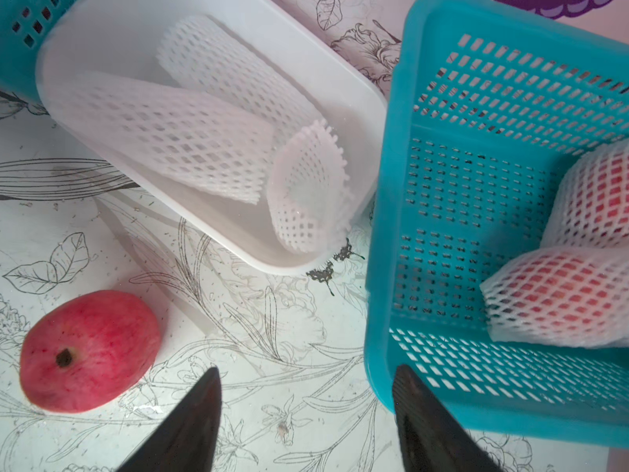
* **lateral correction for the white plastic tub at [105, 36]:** Left.
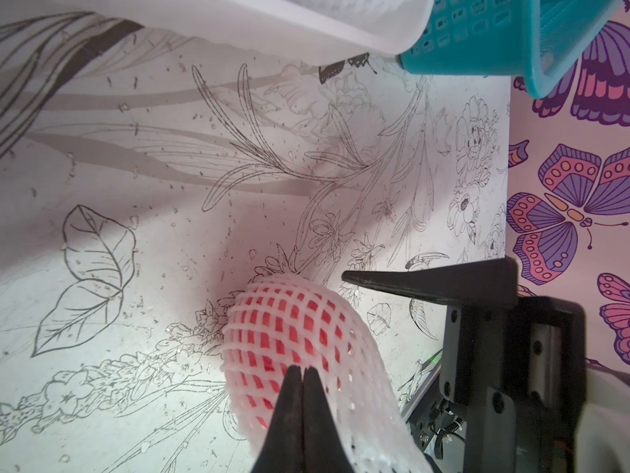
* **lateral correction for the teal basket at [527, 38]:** Right.
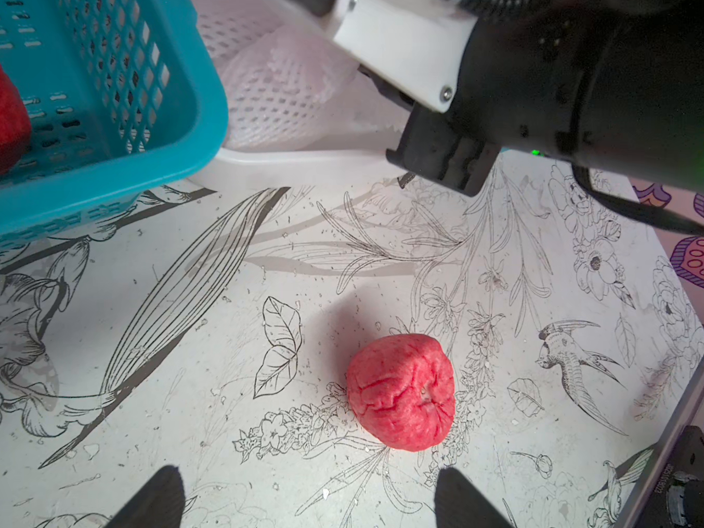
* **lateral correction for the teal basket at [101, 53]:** Left.
